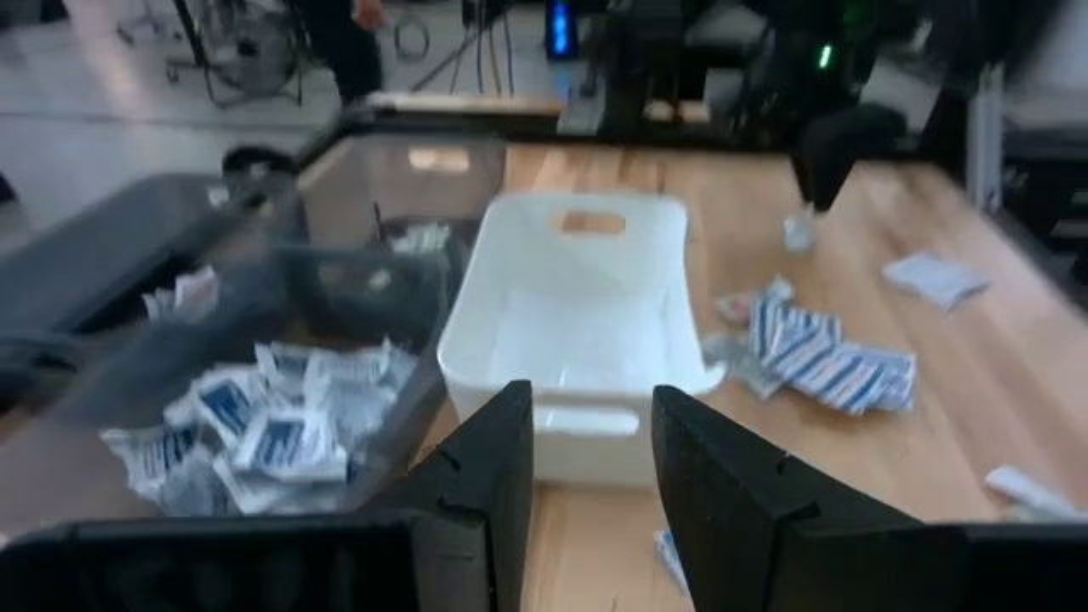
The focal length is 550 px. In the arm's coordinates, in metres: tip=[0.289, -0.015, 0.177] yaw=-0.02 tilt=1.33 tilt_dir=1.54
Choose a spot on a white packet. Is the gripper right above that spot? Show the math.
White packet: at (289, 449)
Where the gripper would land: below the image
Offset right in the image ≈ -0.134 m
Offset up in the image ≈ 0.106 m
Image right, in the arm's axes = (cos(yaw), sin(yaw)) = (cos(-0.02), sin(-0.02)) = (1.000, -0.020)
Image up, in the arm's axes = (-sin(yaw), cos(yaw)) = (0.020, 1.000)
Move = offset right × image right + offset up × image up = -0.134 × (1.000, -0.020) + 0.106 × (0.020, 1.000) = (-0.132, 0.109) m
New position = tip + move = (0.289, -0.015) + (-0.132, 0.109) = (0.157, 0.094) m
Distance to move = √((-0.132)² + 0.109²) = 0.171 m
Lined up (within 0.02 m)? 0.171 ≥ 0.02, so no
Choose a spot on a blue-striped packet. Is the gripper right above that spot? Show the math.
Blue-striped packet: at (896, 362)
Where the gripper would land: below the image
Offset right in the image ≈ 0.221 m
Offset up in the image ≈ 0.199 m
Image right, in the arm's axes = (cos(yaw), sin(yaw)) = (cos(-0.02), sin(-0.02)) = (1.000, -0.020)
Image up, in the arm's axes = (-sin(yaw), cos(yaw)) = (0.020, 1.000)
Move = offset right × image right + offset up × image up = 0.221 × (1.000, -0.020) + 0.199 × (0.020, 1.000) = (0.225, 0.195) m
New position = tip + move = (0.289, -0.015) + (0.225, 0.195) = (0.514, 0.180) m
Distance to move = √(0.225² + 0.195²) = 0.298 m
Lined up (within 0.02 m)? 0.298 ≥ 0.02, so no
